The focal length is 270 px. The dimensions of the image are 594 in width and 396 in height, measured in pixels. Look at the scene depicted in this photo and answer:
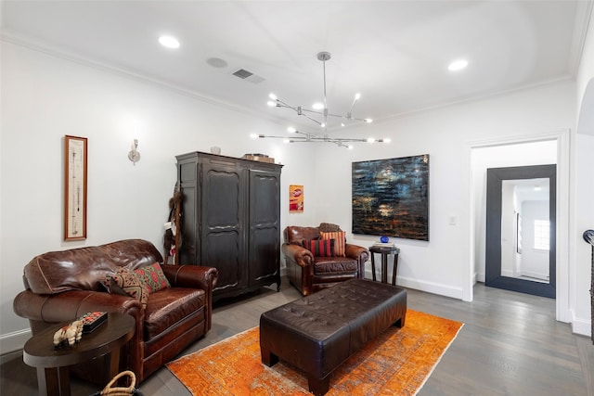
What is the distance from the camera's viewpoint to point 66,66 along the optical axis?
9.20ft

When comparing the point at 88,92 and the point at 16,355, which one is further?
the point at 88,92

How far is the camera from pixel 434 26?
2338 millimetres

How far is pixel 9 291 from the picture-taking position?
254 centimetres

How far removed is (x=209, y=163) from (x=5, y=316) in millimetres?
2362

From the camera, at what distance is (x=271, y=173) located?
4.25 meters

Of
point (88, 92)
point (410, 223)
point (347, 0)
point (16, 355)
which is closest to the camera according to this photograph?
point (347, 0)

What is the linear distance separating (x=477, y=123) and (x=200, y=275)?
409 cm

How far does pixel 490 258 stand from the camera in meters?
4.56

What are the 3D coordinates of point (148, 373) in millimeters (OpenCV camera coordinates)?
(-1157, 1371, 2146)

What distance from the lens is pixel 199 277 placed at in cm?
284

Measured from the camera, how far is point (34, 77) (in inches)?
104

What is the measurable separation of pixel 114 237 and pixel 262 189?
1.92 meters

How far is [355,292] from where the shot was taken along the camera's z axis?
294 centimetres

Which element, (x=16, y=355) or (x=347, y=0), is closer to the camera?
(x=347, y=0)

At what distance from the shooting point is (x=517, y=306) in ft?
12.1

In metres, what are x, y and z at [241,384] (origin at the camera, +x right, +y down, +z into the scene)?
(-0.42, 1.44, 2.11)

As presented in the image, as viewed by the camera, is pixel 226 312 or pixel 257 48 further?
pixel 226 312

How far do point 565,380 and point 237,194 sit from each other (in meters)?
3.65

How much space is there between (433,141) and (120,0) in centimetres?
411

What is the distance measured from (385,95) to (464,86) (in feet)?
3.15

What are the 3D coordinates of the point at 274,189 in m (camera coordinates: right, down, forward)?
(-0.36, -0.13, 4.29)

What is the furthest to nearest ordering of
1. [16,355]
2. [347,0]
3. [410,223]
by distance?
1. [410,223]
2. [16,355]
3. [347,0]
